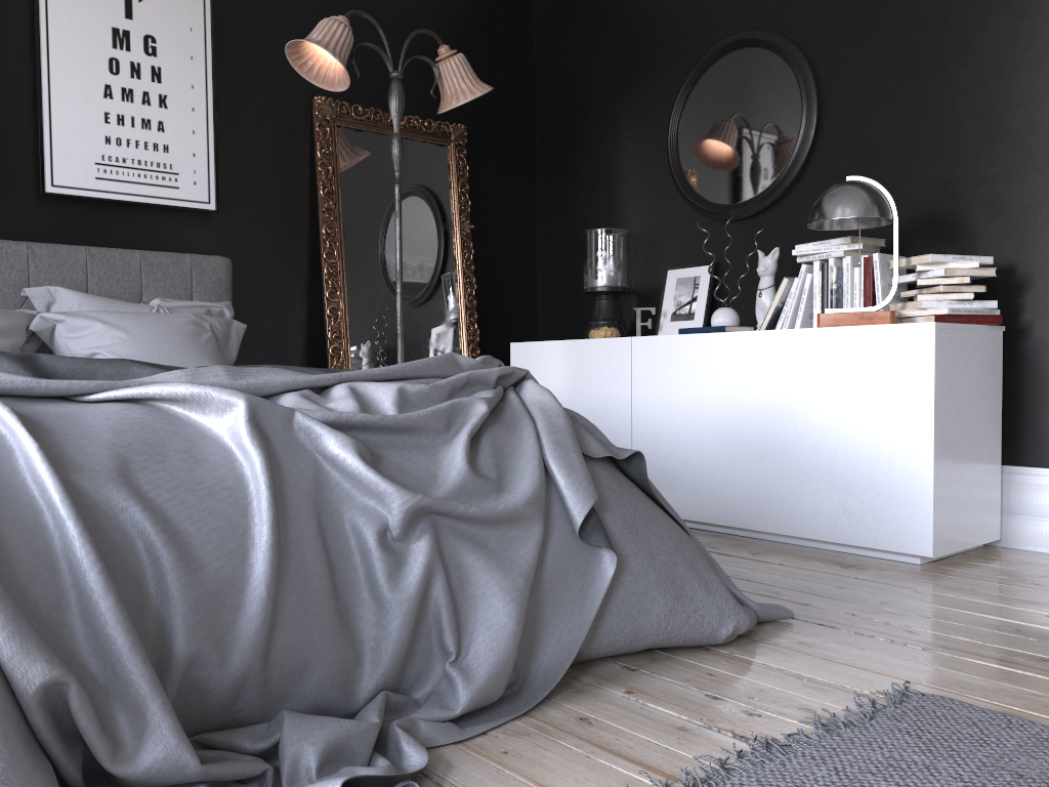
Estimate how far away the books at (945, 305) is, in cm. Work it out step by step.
Endpoints: (893, 305), (997, 305)
Physical size ≈ 41.1 cm
Size in pixels = 997 - 893 = 104 px
Focal length ≈ 910 px
Distance = focal length × physical size / size in pixels = 910 × 41.1 / 104 = 359.6 cm
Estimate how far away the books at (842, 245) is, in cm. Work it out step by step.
Endpoints: (793, 248), (885, 240)
Physical size ≈ 40.2 cm
Size in pixels = √((885 - 793)² + (248 - 240)²) = 92 px
Distance = focal length × physical size / size in pixels = 910 × 40.2 / 92 = 397.6 cm
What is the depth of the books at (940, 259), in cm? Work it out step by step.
Endpoints: (898, 262), (993, 258)
Physical size ≈ 37.3 cm
Size in pixels = √((993 - 898)² + (262 - 258)²) = 95 px
Distance = focal length × physical size / size in pixels = 910 × 37.3 / 95 = 357.3 cm
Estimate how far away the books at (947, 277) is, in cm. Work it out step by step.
Endpoints: (898, 278), (996, 274)
Physical size ≈ 38.4 cm
Size in pixels = √((996 - 898)² + (278 - 274)²) = 98 px
Distance = focal length × physical size / size in pixels = 910 × 38.4 / 98 = 356.6 cm
